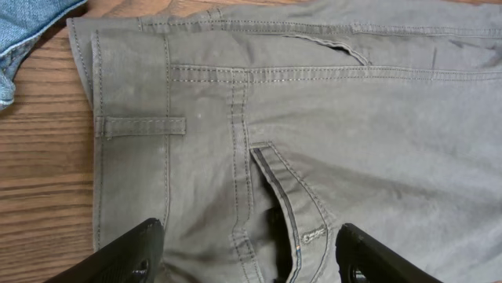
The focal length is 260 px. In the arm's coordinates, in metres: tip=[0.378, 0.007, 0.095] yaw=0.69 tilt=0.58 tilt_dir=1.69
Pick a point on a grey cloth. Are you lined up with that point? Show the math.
Grey cloth: pixel (321, 101)
Spot straight below the gripper: (206, 190)
Offset right in the image ≈ 0.101 m
Offset up in the image ≈ 0.074 m
Image right, in the arm's axes = (cos(yaw), sin(yaw)) = (cos(0.69), sin(0.69)) = (0.771, 0.637)
Image up, in the arm's axes = (-sin(yaw), cos(yaw)) = (-0.637, 0.771)
Move = offset right · image right + offset up · image up = 0.101 · (0.771, 0.637) + 0.074 · (-0.637, 0.771) = (0.031, 0.121) m
New position = tip + move = (0.378, 0.007) + (0.031, 0.121) = (0.409, 0.128) m
Distance to move = √(0.031² + 0.121²) = 0.125 m
Lined up (within 0.02 m)? 0.125 ≥ 0.02, so no
